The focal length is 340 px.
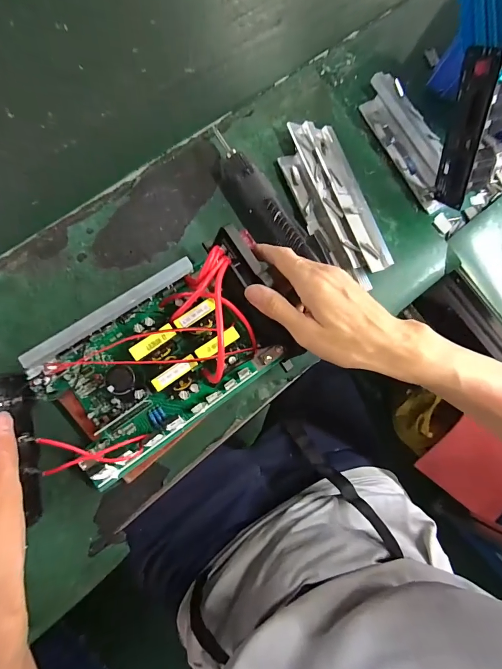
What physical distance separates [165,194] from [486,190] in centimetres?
39.4

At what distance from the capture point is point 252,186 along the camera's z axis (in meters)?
0.35

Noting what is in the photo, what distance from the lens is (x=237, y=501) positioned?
1.720ft

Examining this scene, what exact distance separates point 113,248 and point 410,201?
13.74 inches

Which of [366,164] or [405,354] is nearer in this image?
[405,354]

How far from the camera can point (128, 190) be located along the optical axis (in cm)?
36.1

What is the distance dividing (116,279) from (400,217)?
0.33 metres

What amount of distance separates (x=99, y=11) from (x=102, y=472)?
57.1 cm

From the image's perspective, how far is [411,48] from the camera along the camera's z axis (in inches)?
16.96

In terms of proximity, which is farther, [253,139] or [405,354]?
[253,139]

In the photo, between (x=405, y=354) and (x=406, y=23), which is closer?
(x=405, y=354)

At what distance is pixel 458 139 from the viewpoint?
350 millimetres

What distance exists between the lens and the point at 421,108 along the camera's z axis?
1.391ft

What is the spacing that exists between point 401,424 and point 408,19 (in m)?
0.97

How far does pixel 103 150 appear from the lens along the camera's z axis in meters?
0.52

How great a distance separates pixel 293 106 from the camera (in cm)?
39.6

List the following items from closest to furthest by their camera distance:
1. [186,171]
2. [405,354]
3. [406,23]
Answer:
[405,354]
[186,171]
[406,23]

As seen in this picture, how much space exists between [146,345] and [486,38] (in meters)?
0.43

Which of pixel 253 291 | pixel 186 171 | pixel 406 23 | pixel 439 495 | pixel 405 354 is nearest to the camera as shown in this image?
pixel 405 354

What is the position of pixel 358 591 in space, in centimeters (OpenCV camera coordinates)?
(10.8, 25.7, 33.6)

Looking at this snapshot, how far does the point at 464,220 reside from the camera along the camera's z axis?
16.26 inches

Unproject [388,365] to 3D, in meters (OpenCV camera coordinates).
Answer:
(0.107, 0.024, 0.262)

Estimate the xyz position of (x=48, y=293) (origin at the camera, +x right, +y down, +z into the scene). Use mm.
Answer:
(-204, -41, 337)
